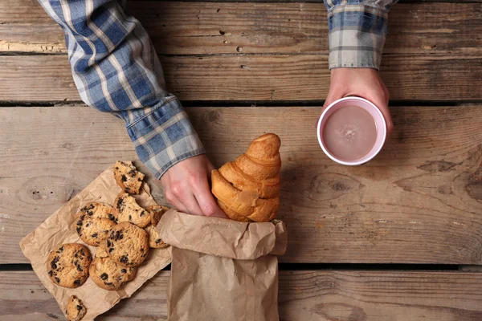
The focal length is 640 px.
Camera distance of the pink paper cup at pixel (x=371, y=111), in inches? 31.7 inches
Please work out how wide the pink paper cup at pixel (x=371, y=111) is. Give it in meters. 0.085 meters
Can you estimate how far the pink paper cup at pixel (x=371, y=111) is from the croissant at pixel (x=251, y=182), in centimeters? 17.5 centimeters
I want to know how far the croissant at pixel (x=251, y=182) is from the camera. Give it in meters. 0.787 meters
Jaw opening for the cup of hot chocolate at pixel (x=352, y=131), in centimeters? 8.5 centimeters
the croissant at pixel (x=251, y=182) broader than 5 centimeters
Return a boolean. True
